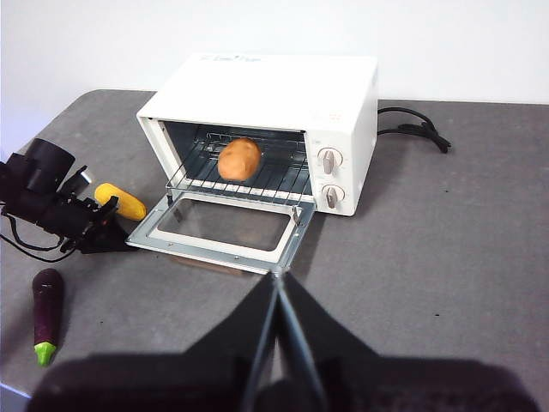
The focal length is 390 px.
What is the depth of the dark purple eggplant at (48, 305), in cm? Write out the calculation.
Real span ≈ 15.5 cm
Opposite edges: (48, 269), (48, 363)
Span in the image = 363 − 269 = 94 px
Distance from the camera = focal length × real span ÷ span in the image = 390 × 15.5 ÷ 94 = 64.3 cm
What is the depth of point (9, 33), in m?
1.070
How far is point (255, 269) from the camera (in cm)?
60.2
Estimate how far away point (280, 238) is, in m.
0.675
